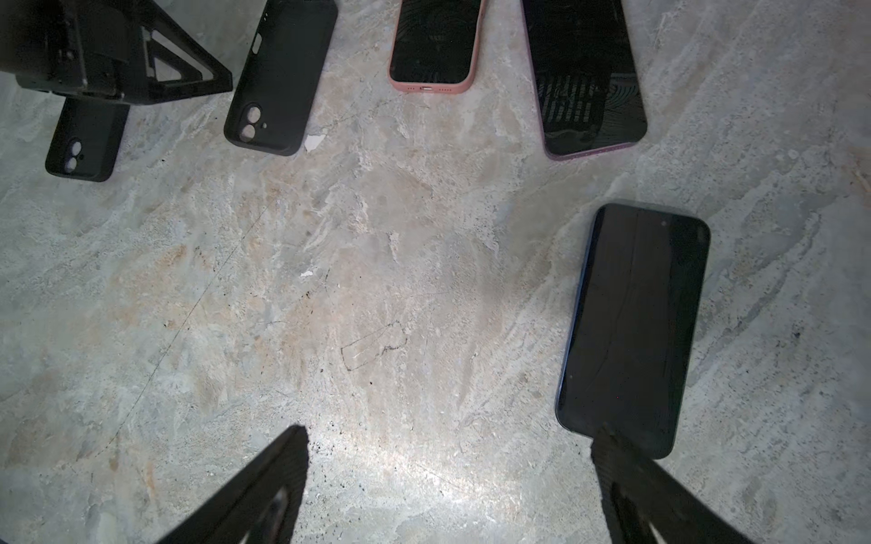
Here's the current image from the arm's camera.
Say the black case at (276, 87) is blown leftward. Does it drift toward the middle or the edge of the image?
The edge
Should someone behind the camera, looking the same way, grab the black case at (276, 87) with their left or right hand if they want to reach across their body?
Right
